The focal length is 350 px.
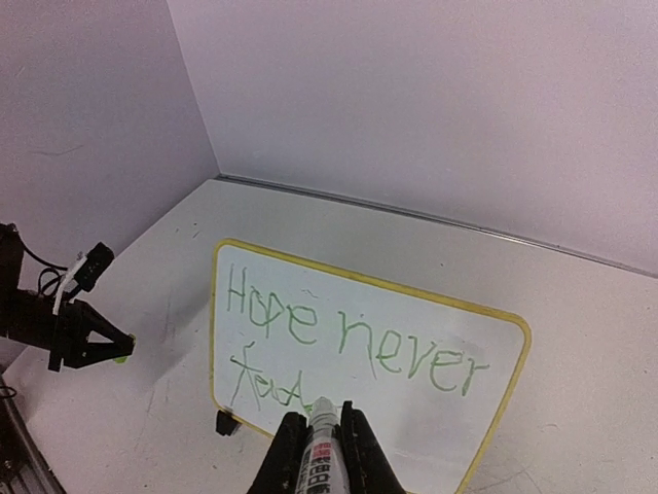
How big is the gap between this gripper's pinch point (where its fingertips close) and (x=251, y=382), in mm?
284

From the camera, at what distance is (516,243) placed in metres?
0.552

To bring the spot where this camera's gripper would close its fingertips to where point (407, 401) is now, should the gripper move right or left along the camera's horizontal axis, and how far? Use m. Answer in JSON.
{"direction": "right", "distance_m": 0.071}

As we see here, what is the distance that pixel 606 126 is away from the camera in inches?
15.27

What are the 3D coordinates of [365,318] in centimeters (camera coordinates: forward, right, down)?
(28.4, 3.5, 5.7)

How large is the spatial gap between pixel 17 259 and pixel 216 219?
0.499 meters

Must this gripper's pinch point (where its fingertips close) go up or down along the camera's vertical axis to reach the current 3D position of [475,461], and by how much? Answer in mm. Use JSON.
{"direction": "down", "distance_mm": 138}

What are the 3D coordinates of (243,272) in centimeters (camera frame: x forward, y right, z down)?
(33.4, -7.6, 2.3)

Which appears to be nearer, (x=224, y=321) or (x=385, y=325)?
(x=385, y=325)

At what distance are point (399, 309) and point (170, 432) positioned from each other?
0.348 meters

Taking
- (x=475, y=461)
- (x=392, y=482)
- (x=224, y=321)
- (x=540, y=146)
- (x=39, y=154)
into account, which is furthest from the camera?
(x=39, y=154)

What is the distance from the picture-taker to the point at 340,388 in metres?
0.303

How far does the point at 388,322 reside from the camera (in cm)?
27.6

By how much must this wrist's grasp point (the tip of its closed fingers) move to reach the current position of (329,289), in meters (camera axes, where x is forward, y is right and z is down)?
(0.201, 0.004, -0.016)

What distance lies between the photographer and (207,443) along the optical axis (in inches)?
14.97

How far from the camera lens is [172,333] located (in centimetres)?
52.3

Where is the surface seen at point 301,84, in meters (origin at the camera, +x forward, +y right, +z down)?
(0.639, -0.040, -0.317)

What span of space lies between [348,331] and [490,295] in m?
0.298

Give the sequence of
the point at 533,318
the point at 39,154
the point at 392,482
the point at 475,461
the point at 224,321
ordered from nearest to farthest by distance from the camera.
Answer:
the point at 392,482 < the point at 475,461 < the point at 224,321 < the point at 533,318 < the point at 39,154

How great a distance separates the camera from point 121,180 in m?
0.703

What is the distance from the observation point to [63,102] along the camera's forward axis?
53.1 centimetres

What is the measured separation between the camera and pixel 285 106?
69.3 cm

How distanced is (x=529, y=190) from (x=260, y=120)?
1.886 feet

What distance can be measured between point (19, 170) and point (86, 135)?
0.538 feet

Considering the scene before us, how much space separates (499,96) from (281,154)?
48.8 centimetres

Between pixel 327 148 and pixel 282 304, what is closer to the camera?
pixel 282 304

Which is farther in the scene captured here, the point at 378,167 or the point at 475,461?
the point at 378,167
